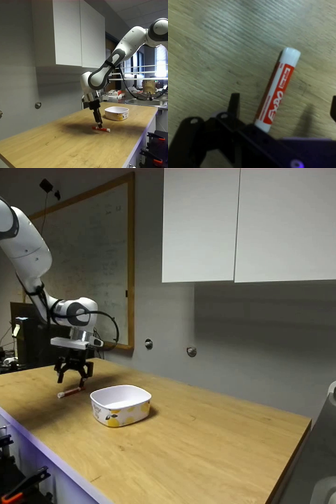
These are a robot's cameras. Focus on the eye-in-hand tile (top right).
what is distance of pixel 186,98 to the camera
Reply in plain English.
18.0cm or so.
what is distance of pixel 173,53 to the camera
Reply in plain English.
17.7cm or so.
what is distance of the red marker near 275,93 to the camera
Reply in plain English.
17.6cm or so.
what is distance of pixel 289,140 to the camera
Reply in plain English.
9.5cm or so.
